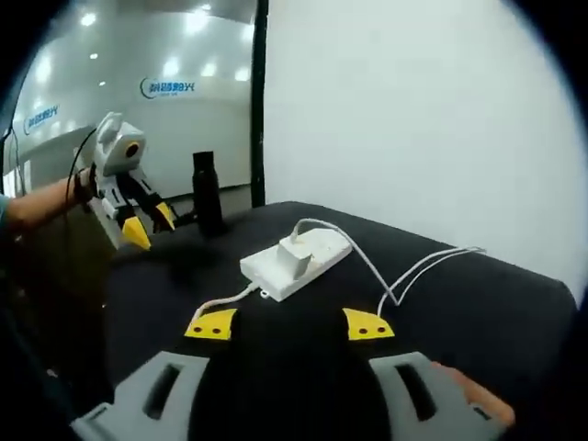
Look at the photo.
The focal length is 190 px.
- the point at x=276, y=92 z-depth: 0.728 m
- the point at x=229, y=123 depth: 0.770 m
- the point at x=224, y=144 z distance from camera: 0.792 m
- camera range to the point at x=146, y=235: 0.200 m
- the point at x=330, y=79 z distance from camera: 0.532 m
